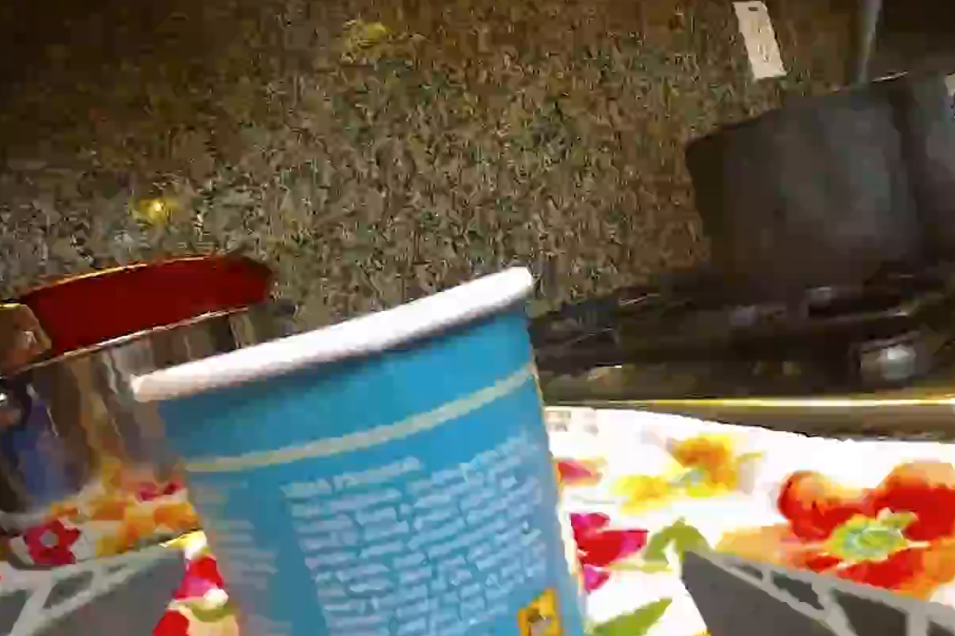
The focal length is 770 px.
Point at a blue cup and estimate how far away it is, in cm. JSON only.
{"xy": [371, 482], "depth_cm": 12.8}
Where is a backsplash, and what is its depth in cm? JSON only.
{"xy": [413, 117], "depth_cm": 78.1}
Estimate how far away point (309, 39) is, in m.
0.733
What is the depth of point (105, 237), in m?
0.638
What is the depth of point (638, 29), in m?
0.933
